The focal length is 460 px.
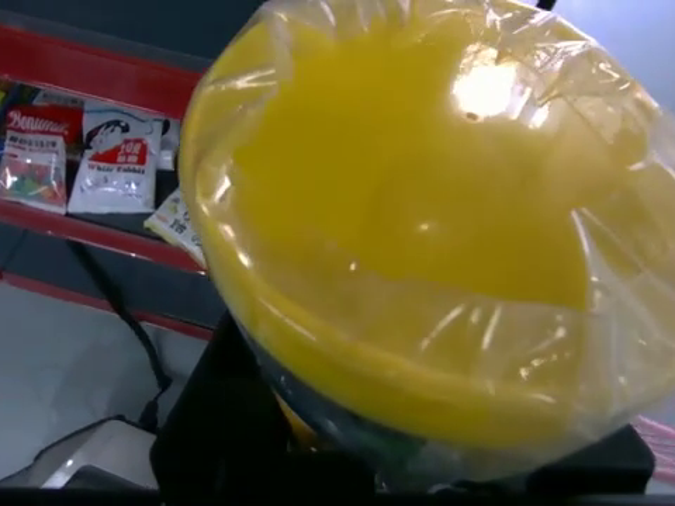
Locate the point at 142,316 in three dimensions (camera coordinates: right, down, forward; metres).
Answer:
(-0.458, 0.152, 1.100)

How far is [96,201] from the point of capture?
72.5cm

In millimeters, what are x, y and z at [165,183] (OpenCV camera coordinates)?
(-275, -111, 746)

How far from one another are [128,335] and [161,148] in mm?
610

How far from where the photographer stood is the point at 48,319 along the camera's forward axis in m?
1.17

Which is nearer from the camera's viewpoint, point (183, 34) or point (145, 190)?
point (183, 34)

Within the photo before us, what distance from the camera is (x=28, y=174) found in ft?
2.41

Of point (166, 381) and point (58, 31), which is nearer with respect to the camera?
point (58, 31)

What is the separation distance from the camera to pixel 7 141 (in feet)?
2.43

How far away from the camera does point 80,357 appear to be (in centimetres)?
114.3

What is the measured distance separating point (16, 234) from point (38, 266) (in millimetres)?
107

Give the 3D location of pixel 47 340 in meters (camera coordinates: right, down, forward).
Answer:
(-0.719, 0.218, 1.153)

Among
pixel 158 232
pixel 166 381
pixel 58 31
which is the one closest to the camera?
pixel 58 31

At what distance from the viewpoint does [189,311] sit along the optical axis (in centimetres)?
108.7

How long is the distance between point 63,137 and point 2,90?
162 millimetres

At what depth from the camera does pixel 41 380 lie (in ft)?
3.69

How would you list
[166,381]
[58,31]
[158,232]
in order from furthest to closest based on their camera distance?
[166,381], [158,232], [58,31]

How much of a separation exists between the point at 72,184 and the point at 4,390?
0.69 meters

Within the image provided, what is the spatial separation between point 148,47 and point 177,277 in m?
0.85

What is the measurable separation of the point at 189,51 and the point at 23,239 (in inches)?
41.35

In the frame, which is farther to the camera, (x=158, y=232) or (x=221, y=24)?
(x=158, y=232)

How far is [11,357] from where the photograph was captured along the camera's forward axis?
1.14 metres

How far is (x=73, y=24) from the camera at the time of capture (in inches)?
13.08
